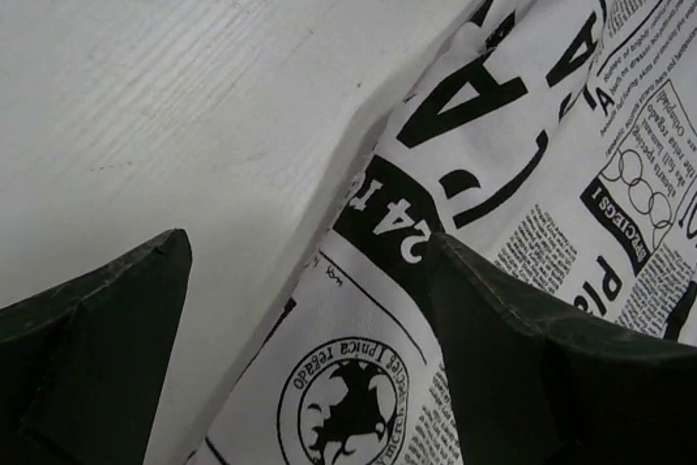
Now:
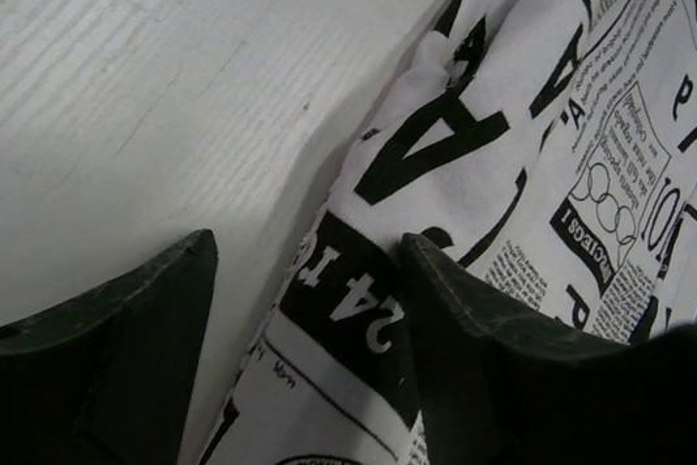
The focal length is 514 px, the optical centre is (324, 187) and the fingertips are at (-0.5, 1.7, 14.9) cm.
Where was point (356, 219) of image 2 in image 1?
[397, 158]
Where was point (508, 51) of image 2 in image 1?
[526, 30]
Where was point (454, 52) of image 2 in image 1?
[486, 40]
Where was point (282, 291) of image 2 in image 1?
[336, 216]
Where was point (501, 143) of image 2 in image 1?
[521, 104]
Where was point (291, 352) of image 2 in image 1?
[340, 259]
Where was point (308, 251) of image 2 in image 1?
[358, 185]
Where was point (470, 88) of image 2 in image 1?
[492, 57]
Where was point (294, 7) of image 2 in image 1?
[352, 7]
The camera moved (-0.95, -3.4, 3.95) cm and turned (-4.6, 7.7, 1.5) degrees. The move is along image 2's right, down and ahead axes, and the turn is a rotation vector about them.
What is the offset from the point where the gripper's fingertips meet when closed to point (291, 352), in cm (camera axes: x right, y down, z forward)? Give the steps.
In image 1: (340, 259)
Lens distortion: small
Corrected for the turn = (340, 259) rotated by (4.6, -7.7, -1.5) degrees = (272, 218)
Parallax in y = 218 - 352 = -134 px
Pixels from centre = 218 - 187 = 31 px
Depth = (focal length * move down - pixels from centre * move ahead) / parallax = (514 * (-3.4) - 31 * 3.95) / (-134) = (-1747.6 - 122.45) / (-134) = -1870.05 / (-134) = 14.0 cm
Right of the camera = (x - centre x) * depth / focal length = (291 - 324) * 14.0 / 514 = -0.9 cm
Down from the camera = (y - centre y) * depth / focal length = (352 - 187) * 14.0 / 514 = 4.5 cm
Offset = (right, down, depth) - fingertips = (-0.9, 4.5, 14.0) - (-0.5, 1.7, 14.9) = (-0.4, 2.8, -0.9) cm
Between the fingers? maybe
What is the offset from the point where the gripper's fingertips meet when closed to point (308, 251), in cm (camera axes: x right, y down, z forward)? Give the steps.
In image 1: (358, 185)
Lens distortion: small
Corrected for the turn = (358, 185) rotated by (4.6, -7.7, -1.5) degrees = (288, 144)
Parallax in y = 144 - 251 = -107 px
Pixels from centre = 144 - 187 = -43 px
Depth = (focal length * move down - pixels from centre * move ahead) / parallax = (514 * (-3.4) - (-43) * 3.95) / (-107) = (-1747.6 - (-169.85)) / (-107) = -1577.75 / (-107) = 14.7 cm
Right of the camera = (x - centre x) * depth / focal length = (308 - 324) * 14.7 / 514 = -0.5 cm
Down from the camera = (y - centre y) * depth / focal length = (251 - 187) * 14.7 / 514 = 1.8 cm
Offset = (right, down, depth) - fingertips = (-0.5, 1.8, 14.7) - (-0.5, 1.7, 14.9) = (0.0, 0.1, -0.2) cm
Between the fingers? yes
